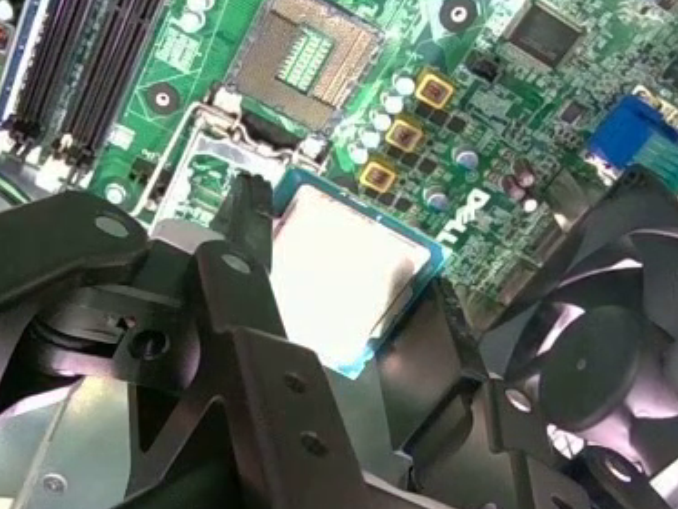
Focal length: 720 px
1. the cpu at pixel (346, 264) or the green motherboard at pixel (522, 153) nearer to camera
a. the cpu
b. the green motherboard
a.
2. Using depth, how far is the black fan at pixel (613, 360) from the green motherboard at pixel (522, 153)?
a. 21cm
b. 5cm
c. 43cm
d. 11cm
d.
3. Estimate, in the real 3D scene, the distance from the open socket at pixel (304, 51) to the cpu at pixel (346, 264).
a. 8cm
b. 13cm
b.
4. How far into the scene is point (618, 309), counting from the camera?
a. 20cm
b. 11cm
a.
